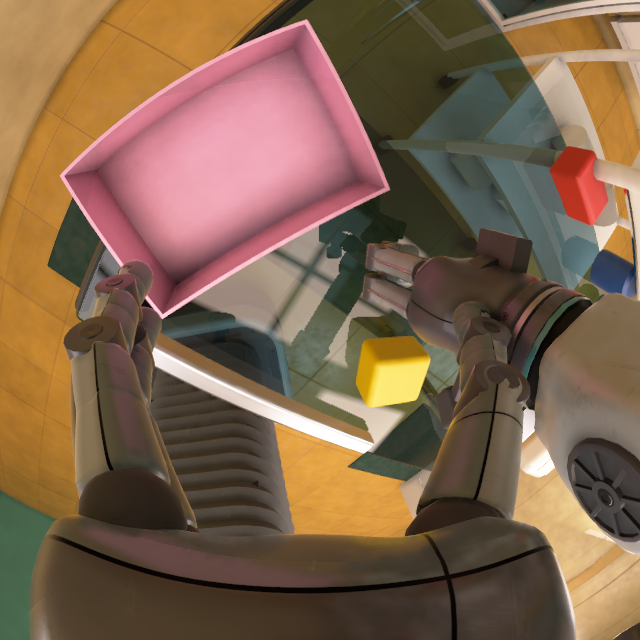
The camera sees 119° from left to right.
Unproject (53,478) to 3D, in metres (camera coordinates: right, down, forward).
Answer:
(-1.848, 1.099, 1.366)

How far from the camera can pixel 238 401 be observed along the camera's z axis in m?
0.32

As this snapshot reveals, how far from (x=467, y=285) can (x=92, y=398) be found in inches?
6.02

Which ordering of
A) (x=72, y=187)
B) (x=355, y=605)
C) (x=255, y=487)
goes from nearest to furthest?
(x=355, y=605) → (x=72, y=187) → (x=255, y=487)

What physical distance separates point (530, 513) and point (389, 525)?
149.4 centimetres

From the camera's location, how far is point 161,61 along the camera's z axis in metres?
0.60

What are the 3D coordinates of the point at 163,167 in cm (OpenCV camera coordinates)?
(-13.0, -12.7, 21.2)

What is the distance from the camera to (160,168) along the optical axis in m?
0.21

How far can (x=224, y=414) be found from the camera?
1.971ft

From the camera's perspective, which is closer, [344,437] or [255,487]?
[344,437]

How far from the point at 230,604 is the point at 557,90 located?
0.84 m

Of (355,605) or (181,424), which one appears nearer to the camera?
(355,605)

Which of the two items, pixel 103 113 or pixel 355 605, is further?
pixel 103 113

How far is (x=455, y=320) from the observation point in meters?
0.13

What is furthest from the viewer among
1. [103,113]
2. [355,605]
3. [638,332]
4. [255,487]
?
[103,113]

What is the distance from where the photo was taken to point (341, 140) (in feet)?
0.77

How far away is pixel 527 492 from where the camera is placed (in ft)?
7.66

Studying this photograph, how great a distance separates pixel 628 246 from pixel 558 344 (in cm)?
267.8

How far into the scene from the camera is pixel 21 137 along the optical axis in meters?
0.53

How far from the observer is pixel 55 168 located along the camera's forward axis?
66.3 cm

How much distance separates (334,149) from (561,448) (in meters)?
0.26

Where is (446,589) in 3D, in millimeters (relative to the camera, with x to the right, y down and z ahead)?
(14, 30, 23)

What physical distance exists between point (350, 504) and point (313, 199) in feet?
7.88
